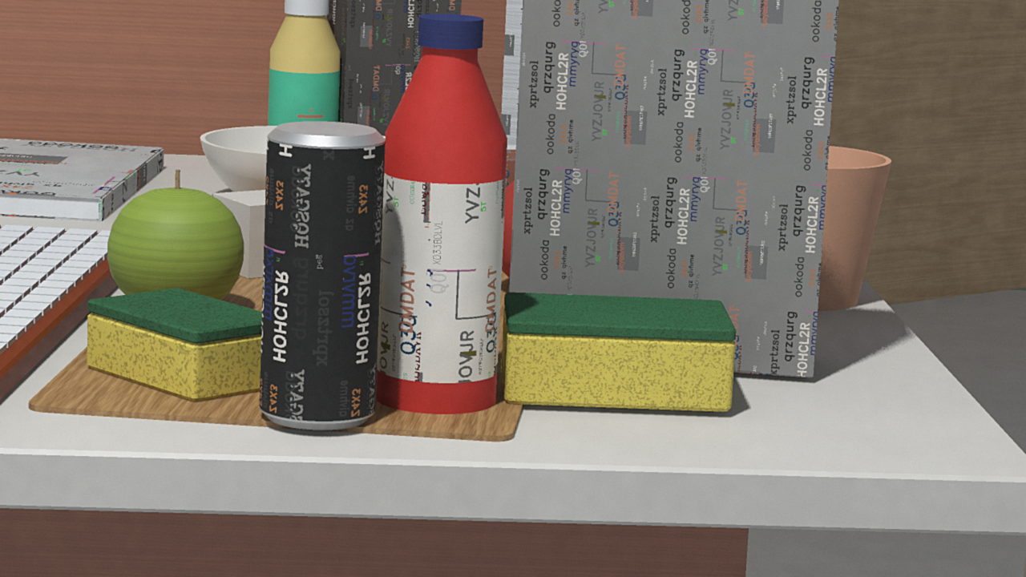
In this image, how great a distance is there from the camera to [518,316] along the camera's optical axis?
53.48 inches

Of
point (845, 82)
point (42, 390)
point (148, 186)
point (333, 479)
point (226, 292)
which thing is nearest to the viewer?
point (333, 479)

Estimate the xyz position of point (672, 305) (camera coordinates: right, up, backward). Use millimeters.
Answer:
(78, -8, -1399)

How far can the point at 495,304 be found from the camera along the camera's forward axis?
4.386 feet

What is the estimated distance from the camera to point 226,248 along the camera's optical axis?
1.495m

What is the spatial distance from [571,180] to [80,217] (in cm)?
46.7

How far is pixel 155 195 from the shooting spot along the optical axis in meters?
1.499

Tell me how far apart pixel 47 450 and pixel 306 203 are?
157 mm

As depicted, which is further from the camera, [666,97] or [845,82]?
[845,82]

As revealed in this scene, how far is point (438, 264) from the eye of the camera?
131.5cm

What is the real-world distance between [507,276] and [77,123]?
570 mm

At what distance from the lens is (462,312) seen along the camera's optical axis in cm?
132.2

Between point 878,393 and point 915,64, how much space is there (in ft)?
15.267

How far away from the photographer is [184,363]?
1330 millimetres

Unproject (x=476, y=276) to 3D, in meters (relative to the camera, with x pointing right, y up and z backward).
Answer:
(-0.017, 0.005, -1.322)

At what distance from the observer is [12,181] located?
1828 millimetres

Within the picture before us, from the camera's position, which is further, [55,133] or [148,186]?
[55,133]

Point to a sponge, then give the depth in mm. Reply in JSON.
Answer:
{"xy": [176, 343], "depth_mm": 1333}
